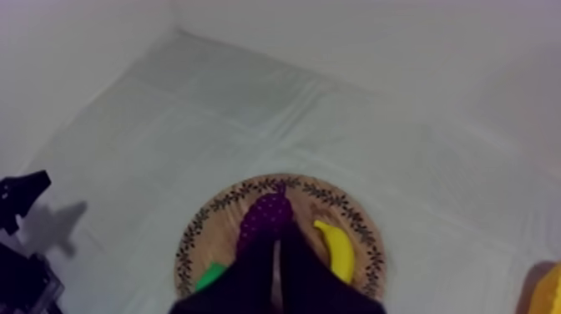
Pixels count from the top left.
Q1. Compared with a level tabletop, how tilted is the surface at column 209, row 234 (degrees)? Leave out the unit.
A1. 2

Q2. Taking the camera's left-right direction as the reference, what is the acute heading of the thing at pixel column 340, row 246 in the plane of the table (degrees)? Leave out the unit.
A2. 75

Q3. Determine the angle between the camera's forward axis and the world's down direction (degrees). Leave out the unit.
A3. 37

